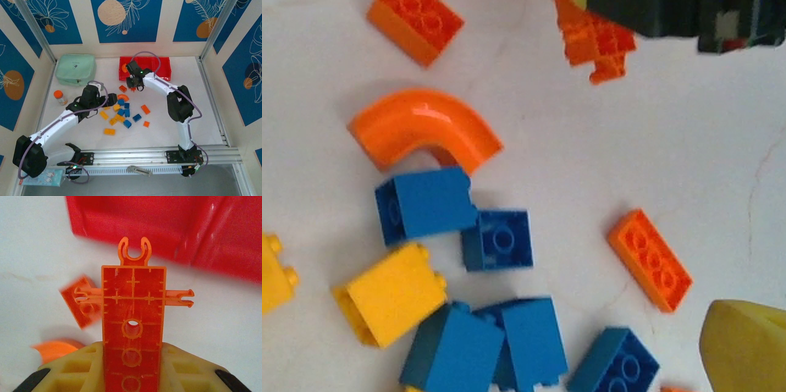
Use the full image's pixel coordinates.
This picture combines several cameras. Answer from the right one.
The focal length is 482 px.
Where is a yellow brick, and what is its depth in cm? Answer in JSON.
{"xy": [393, 293], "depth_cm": 21.3}
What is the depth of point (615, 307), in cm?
30.5
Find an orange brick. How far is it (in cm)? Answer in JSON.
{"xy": [413, 16], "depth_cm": 27.5}
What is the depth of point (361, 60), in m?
0.28
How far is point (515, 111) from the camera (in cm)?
31.5
